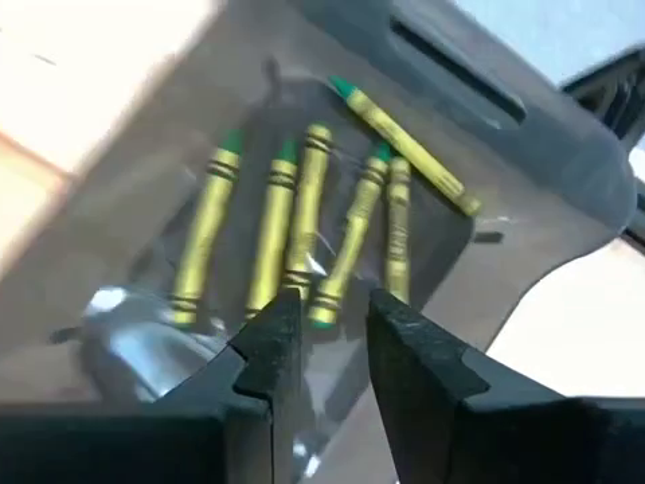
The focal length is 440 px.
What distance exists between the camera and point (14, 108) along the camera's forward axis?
190 mm

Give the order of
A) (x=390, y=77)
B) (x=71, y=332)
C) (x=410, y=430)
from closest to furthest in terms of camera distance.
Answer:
(x=410, y=430) < (x=71, y=332) < (x=390, y=77)

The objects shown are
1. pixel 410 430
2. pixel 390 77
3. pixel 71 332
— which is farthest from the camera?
pixel 390 77

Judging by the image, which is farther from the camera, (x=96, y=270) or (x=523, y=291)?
(x=523, y=291)

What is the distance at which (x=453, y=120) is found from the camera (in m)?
0.213

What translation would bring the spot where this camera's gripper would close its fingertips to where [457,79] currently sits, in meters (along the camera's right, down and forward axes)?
(0.043, -0.076, 0.047)

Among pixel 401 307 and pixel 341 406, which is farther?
pixel 341 406

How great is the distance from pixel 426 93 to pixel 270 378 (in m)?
0.183

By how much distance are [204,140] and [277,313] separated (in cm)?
13.7

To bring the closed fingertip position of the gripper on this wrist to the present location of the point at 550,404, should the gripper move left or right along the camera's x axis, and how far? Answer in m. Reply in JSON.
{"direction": "right", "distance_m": 0.018}

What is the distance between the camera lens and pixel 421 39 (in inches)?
5.86

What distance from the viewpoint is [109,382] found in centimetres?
19.0

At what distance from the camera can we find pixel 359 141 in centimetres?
20.8

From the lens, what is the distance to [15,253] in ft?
0.614

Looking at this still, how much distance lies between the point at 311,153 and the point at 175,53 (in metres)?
0.081

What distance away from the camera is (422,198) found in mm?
208

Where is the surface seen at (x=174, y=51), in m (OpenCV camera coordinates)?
(-0.070, -0.090, 0.202)

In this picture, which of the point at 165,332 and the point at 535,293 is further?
the point at 535,293

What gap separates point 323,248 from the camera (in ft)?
0.657

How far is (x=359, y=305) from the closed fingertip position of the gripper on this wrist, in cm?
9.5

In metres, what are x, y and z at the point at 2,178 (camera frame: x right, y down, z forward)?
(-0.145, -0.029, 0.188)

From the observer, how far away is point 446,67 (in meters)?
0.153

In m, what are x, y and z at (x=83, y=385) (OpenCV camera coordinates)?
(-0.106, 0.064, 0.188)

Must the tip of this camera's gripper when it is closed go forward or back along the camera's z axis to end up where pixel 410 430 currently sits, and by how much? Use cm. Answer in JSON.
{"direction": "back", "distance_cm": 3.1}

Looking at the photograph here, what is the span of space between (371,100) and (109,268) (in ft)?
0.476

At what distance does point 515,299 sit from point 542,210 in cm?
4.5

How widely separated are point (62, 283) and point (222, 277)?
0.234ft
